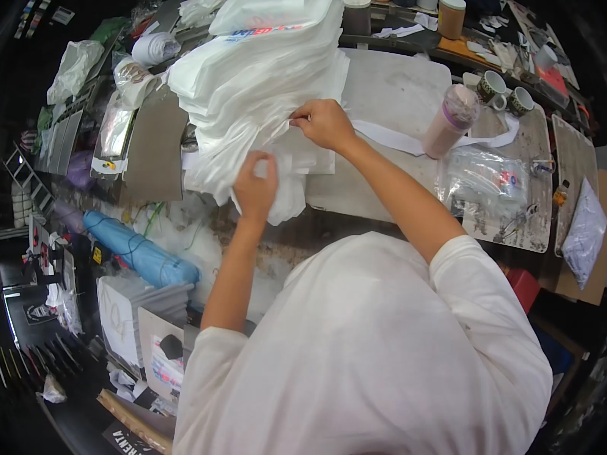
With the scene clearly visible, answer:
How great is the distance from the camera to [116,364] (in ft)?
3.212

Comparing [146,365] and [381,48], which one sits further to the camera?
[146,365]

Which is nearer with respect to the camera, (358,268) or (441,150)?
(358,268)

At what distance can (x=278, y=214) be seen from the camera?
589 millimetres

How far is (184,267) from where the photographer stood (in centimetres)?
156.5

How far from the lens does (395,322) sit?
0.229m

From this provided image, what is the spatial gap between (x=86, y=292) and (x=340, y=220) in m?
2.612

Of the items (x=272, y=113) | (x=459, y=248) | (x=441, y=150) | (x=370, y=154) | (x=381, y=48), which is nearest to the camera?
(x=459, y=248)

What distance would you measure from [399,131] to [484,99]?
1.115 ft

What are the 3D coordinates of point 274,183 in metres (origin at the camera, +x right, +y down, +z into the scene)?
(-0.051, -0.077, 0.403)

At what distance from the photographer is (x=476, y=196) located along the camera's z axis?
512 mm

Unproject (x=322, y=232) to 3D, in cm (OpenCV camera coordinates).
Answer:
(12.1, 3.4, 147.4)

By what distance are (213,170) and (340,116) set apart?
23.6cm

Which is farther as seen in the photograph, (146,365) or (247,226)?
(146,365)

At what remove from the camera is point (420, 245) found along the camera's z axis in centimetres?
33.3

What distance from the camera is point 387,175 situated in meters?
0.336

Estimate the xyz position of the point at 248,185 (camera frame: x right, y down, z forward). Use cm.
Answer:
(-9.5, -7.2, 39.4)

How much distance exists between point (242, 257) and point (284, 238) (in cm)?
107.7

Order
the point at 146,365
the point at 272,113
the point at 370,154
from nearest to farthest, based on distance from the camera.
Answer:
the point at 370,154 < the point at 272,113 < the point at 146,365

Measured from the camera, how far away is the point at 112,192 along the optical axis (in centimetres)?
189.5

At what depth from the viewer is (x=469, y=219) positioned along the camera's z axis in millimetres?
549

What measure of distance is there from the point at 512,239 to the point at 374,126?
54.6 centimetres

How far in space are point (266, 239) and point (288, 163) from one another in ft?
3.412
